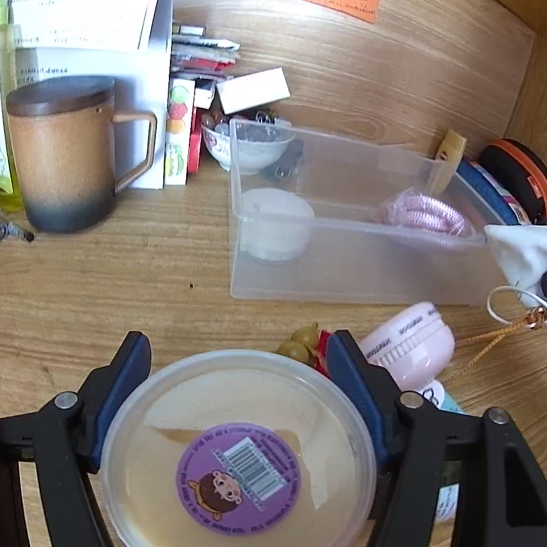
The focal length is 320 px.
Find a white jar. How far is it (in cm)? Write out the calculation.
Location: (275, 225)
Edges: (239, 222), (312, 229)
Span in the image = √((312 − 239)² + (229 − 222)²) = 73 px
Physical span ≈ 4.1 cm
Depth = focal length × physical span ÷ span in the image = 320 × 4.1 ÷ 73 = 18.0 cm
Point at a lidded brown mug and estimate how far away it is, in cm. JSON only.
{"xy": [63, 157], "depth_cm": 19.4}
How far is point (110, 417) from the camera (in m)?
0.070
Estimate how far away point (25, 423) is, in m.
0.064
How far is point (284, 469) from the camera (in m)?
0.066
